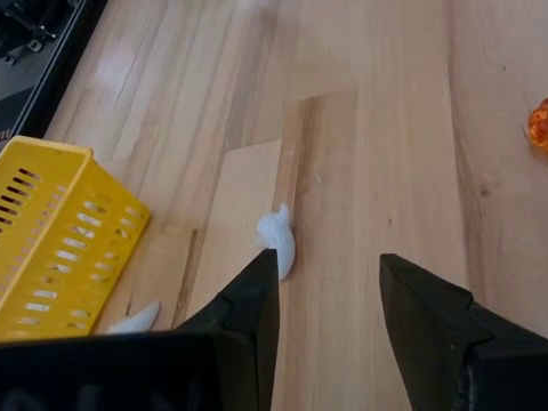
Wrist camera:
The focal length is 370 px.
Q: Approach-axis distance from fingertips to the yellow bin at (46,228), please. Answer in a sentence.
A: The gripper's remaining advance to be level with the yellow bin at (46,228) is 2.6in.
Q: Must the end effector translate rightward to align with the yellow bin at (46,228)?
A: no
